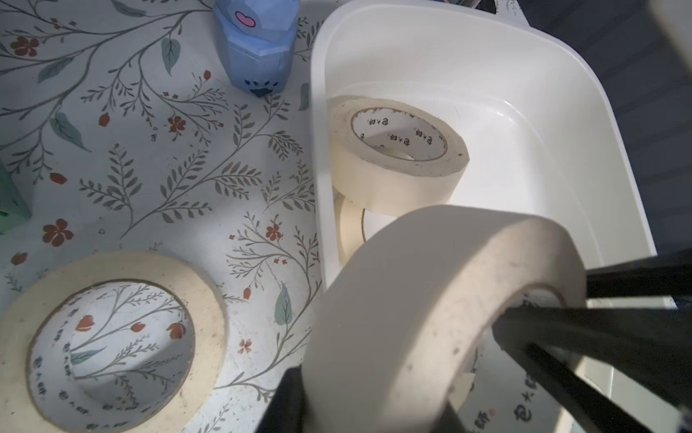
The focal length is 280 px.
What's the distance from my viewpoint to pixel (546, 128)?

14.4 in

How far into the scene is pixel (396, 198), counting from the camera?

8.0 in

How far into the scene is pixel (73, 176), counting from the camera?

8.3 in

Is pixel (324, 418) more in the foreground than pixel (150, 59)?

yep

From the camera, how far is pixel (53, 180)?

8.1 in

